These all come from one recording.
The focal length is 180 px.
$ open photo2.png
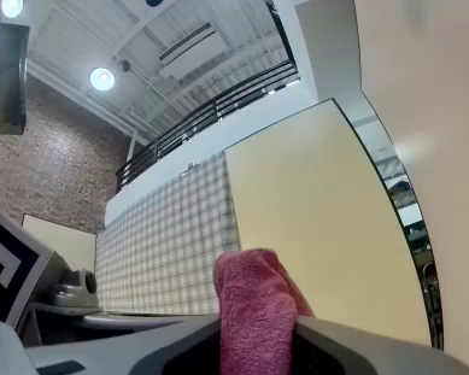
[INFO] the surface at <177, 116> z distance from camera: 15.6ft
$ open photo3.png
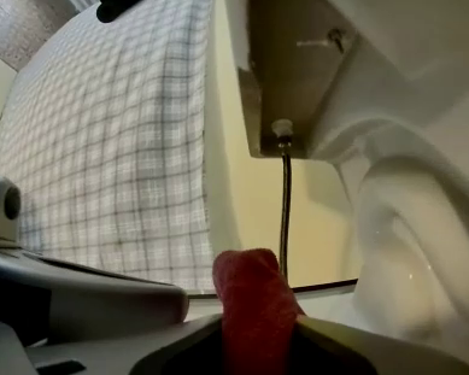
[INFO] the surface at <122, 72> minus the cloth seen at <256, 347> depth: 1.7ft
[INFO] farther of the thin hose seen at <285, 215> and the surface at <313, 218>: the surface at <313, 218>
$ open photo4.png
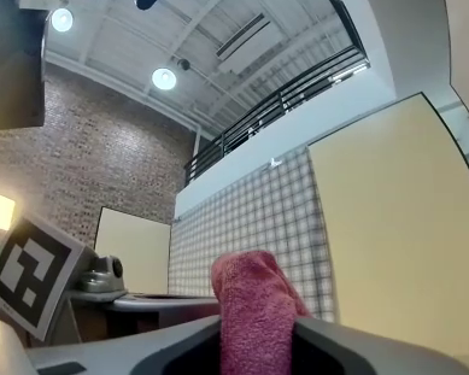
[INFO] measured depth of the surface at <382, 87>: 4.6ft
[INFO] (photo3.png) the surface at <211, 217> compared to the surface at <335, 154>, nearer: the surface at <335, 154>
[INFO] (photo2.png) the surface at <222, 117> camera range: 8.9ft
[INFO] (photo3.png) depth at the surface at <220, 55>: 1.8ft
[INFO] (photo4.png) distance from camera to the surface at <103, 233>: 5.5ft
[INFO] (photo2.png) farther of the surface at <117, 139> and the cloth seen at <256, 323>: the surface at <117, 139>
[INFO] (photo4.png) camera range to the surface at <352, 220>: 2.3ft
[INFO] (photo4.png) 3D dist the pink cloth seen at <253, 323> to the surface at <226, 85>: 16.2ft
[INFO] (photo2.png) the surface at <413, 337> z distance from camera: 1.0ft
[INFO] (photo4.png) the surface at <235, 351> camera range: 0.2ft
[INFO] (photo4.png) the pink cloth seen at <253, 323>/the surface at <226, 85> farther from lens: the surface at <226, 85>
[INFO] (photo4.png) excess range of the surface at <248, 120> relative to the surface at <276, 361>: 10.5ft
